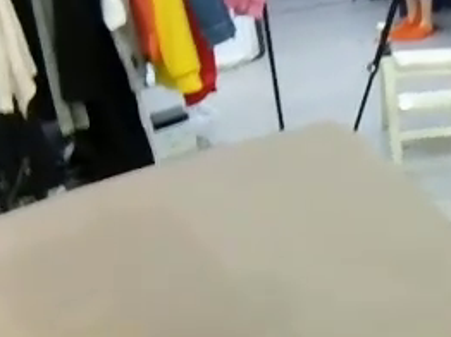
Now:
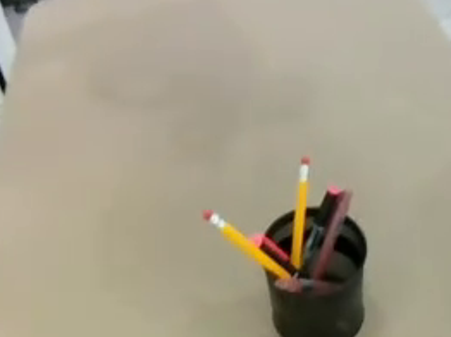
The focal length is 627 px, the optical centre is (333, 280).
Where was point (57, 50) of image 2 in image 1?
out of view
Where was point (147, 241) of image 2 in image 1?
out of view
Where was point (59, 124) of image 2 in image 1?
out of view
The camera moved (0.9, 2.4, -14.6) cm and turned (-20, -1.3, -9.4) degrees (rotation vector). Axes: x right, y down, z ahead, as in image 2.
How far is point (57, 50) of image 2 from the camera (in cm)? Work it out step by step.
Match in image 1: out of view, so can't triangulate
Estimated depth ≈ 80.0 cm
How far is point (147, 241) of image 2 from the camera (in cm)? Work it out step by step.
Match in image 1: out of view, so can't triangulate
Estimated depth ≈ 61.0 cm
